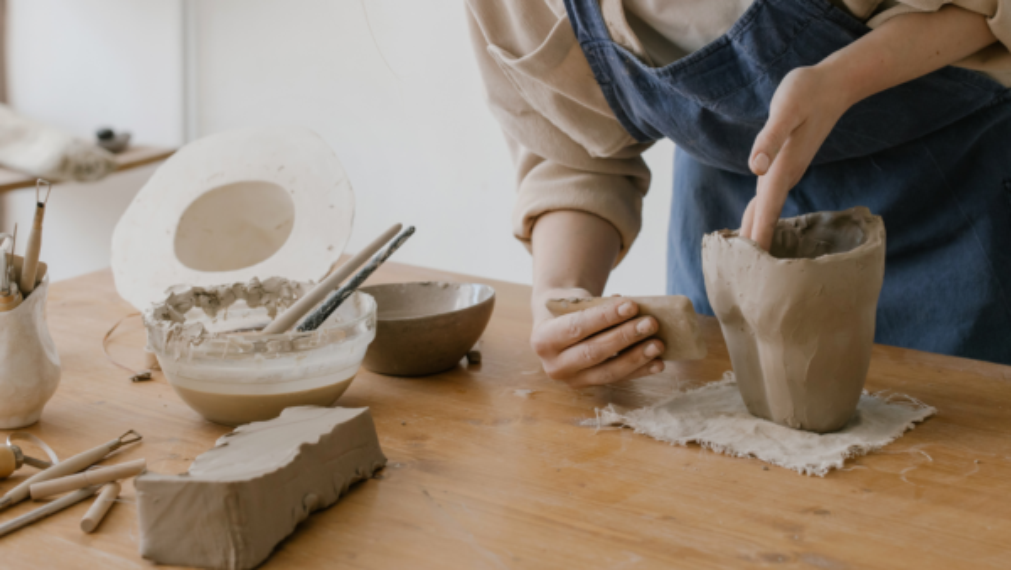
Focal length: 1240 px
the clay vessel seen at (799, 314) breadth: 6.6 inches.
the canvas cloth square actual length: 11.0 inches.
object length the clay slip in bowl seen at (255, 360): 6.9 inches.
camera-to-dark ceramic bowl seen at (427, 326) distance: 43.4 inches.
